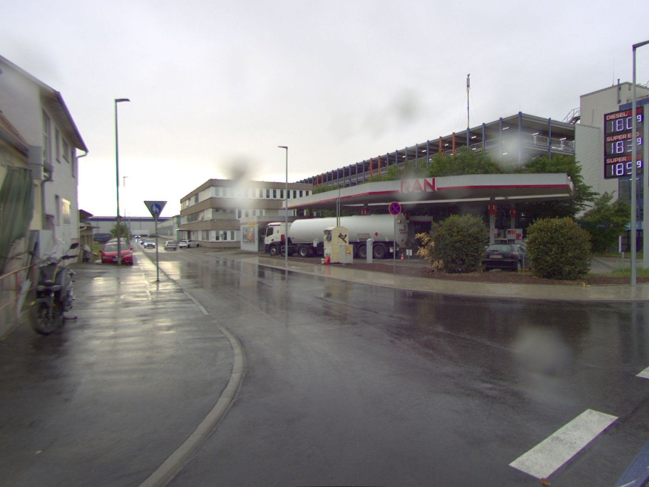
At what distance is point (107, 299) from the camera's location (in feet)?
33.5

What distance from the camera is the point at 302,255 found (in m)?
34.6

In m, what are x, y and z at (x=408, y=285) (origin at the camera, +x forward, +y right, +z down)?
(13.87, 2.91, 1.41)

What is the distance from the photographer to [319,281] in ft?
111

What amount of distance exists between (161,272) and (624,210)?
35.9 metres

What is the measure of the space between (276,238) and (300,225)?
2.99 m

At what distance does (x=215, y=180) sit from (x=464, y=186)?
49616 millimetres

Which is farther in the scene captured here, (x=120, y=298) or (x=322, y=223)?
(x=322, y=223)

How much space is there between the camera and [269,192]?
70750mm

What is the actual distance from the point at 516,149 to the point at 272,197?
40197 millimetres

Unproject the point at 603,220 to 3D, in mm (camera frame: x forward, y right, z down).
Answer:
(33408, 23815, -1848)

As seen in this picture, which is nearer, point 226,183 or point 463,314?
point 463,314

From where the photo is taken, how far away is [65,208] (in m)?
20.7

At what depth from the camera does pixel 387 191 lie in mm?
28357

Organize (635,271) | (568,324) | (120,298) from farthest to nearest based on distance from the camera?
1. (635,271)
2. (568,324)
3. (120,298)

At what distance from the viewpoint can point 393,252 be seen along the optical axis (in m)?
31.9

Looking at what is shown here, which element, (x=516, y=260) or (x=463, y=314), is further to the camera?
(x=516, y=260)

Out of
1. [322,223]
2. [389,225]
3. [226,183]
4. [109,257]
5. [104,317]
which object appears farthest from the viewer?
[226,183]

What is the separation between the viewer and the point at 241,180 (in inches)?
2693

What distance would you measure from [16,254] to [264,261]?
67.4ft

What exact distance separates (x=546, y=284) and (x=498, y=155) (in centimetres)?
3250

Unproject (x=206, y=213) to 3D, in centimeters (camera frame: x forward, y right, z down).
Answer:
(7018, -2018, -499)

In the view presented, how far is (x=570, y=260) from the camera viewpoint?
14301 mm
